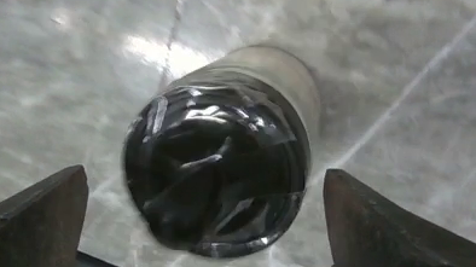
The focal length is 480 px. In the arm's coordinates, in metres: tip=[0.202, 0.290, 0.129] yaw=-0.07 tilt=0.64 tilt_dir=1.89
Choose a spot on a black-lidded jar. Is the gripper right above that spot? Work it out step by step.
Black-lidded jar: pixel (216, 149)
Where the gripper would land: (202, 181)
Error right in the picture ≈ 0.005 m
Error up in the picture ≈ 0.012 m
Picture right, in the arm's axes = (cos(yaw), sin(yaw)) = (cos(-0.07), sin(-0.07)) = (0.998, -0.070)
Picture up, in the arm's axes = (-sin(yaw), cos(yaw)) = (0.070, 0.998)
Move = error right · picture right + error up · picture up = 0.005 · (0.998, -0.070) + 0.012 · (0.070, 0.998) = (0.006, 0.012) m
New position = tip + move = (0.202, 0.290) + (0.006, 0.012) = (0.208, 0.302) m
Distance to move = √(0.006² + 0.012²) = 0.013 m
Lined up (within 0.02 m)? 0.013 < 0.02, so yes
